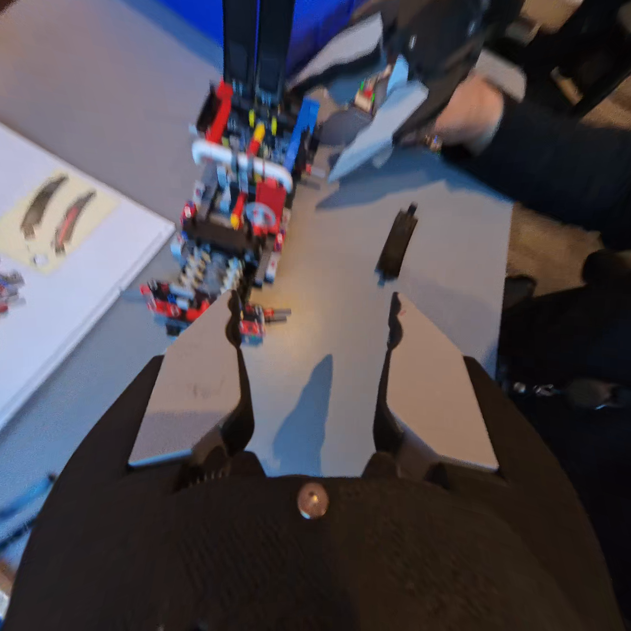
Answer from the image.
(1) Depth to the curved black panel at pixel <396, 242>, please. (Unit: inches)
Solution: 11.3 inches.
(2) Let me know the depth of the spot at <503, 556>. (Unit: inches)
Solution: 1.7 inches.
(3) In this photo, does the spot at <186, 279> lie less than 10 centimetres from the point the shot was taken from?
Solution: No.
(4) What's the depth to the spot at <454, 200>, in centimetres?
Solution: 32.7 centimetres.
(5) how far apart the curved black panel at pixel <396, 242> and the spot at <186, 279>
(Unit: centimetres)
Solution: 21.1 centimetres.
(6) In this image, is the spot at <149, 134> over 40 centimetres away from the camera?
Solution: No.
